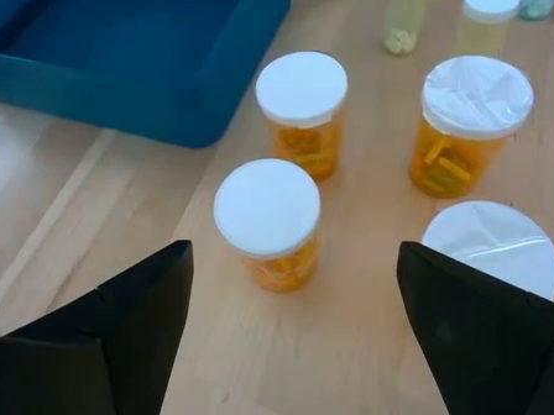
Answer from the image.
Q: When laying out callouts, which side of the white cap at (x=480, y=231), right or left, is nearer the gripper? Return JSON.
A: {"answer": "left"}
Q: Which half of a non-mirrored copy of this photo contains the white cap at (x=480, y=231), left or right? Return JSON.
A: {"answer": "right"}
